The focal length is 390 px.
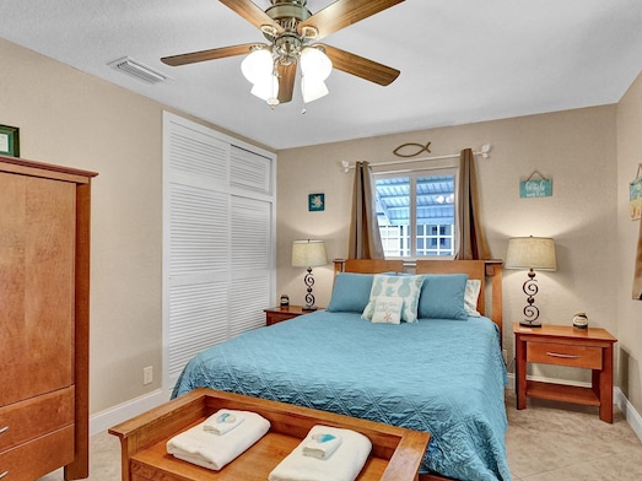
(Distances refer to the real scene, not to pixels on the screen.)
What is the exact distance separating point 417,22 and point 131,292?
259 cm

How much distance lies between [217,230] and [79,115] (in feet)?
4.96

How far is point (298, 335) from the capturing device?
8.15ft

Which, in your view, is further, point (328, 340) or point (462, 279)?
point (462, 279)

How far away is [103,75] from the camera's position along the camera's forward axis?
264cm

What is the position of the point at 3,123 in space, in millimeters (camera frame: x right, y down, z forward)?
(-1803, -665, 2176)

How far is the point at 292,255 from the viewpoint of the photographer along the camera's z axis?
4.10 m

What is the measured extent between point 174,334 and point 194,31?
7.58ft

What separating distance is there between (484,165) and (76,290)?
133 inches

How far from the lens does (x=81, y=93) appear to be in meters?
2.57

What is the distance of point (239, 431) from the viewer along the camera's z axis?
4.93 ft

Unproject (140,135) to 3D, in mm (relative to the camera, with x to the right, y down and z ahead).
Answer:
(-1388, -806, 2965)

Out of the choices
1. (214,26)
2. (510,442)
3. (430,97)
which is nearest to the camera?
(214,26)

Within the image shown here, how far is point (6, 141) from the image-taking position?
7.13 ft

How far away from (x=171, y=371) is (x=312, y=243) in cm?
175

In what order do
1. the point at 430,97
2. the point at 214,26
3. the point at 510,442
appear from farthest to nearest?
the point at 430,97, the point at 510,442, the point at 214,26

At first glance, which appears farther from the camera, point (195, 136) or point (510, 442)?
point (195, 136)

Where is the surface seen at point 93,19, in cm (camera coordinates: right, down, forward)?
(-117, -114, 199)

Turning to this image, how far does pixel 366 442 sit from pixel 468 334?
1362 millimetres

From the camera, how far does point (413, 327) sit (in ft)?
8.96

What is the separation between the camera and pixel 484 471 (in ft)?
4.41

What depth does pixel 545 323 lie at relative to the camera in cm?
336
